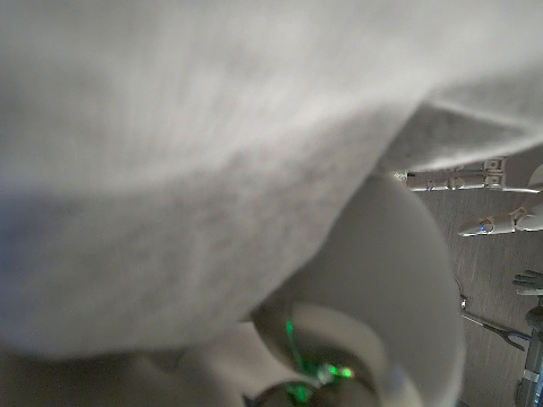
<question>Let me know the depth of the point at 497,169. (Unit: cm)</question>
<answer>About 37.5 cm.</answer>
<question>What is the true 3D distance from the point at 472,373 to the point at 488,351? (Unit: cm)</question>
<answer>About 18.8 cm.</answer>
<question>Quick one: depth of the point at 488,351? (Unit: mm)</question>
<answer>About 1679 mm.</answer>
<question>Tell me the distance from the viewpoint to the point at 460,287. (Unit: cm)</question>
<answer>About 179.1 cm.</answer>
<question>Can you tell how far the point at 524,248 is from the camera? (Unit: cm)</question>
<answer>About 157.9 cm.</answer>
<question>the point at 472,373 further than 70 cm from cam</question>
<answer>Yep.</answer>
